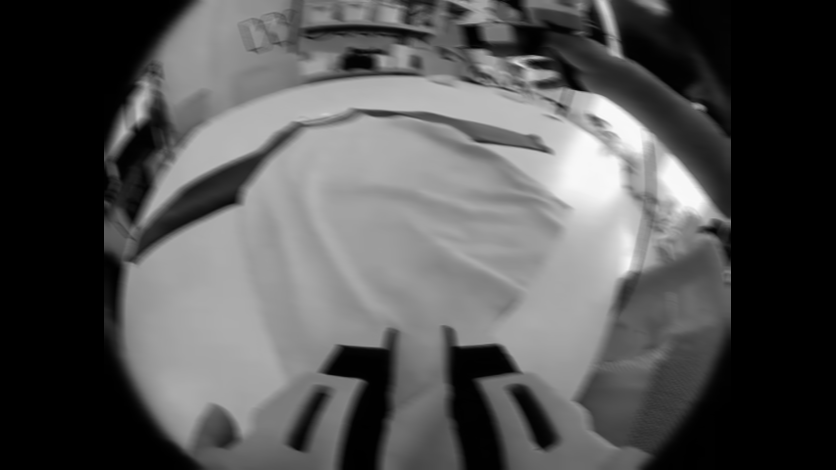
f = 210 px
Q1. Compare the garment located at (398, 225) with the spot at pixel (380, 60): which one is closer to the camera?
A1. The garment located at (398, 225)

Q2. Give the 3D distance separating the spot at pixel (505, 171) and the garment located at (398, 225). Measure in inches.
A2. 7.1 inches

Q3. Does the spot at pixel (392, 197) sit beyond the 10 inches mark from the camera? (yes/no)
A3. No

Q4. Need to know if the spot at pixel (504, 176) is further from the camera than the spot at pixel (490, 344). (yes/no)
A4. Yes

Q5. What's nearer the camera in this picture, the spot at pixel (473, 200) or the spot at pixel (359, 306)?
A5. The spot at pixel (359, 306)

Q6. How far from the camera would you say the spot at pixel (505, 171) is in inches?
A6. 10.4 inches

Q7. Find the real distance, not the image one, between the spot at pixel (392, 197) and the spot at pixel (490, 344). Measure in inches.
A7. 6.2 inches

